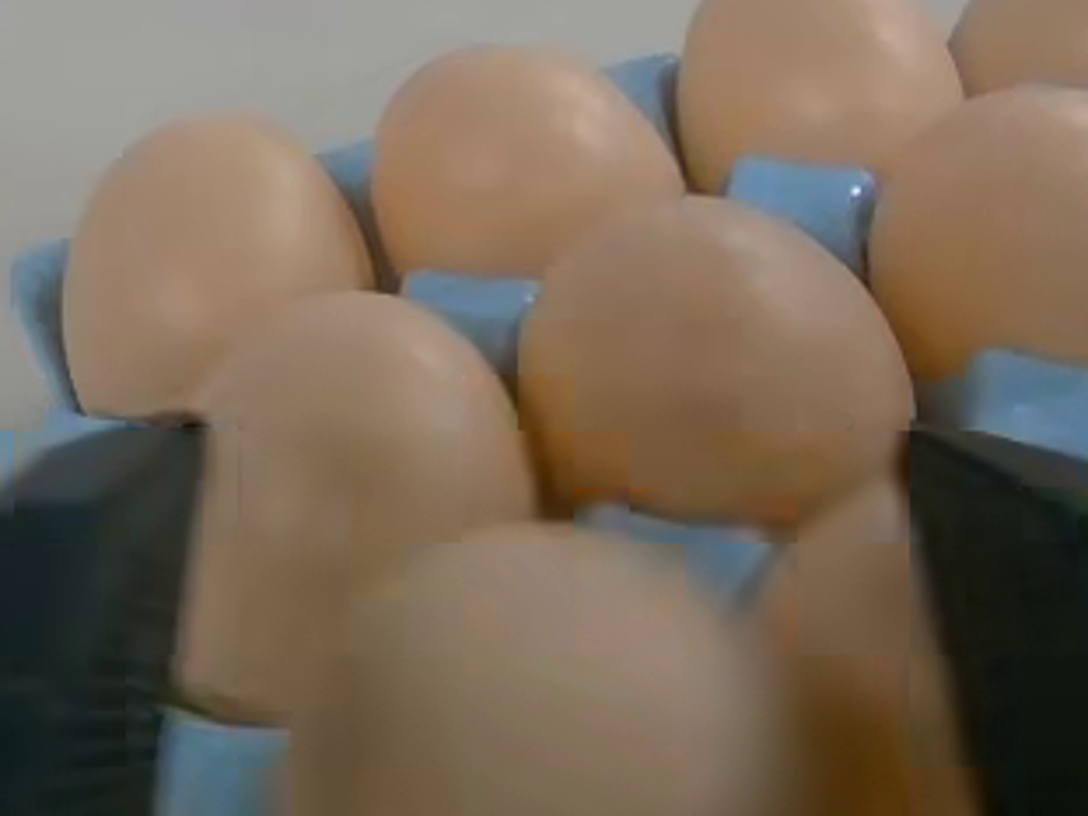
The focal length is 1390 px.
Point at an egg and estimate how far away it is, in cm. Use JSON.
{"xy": [816, 61], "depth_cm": 18.2}
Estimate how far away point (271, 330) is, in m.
0.150
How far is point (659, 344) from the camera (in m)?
0.138
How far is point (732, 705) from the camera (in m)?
0.091
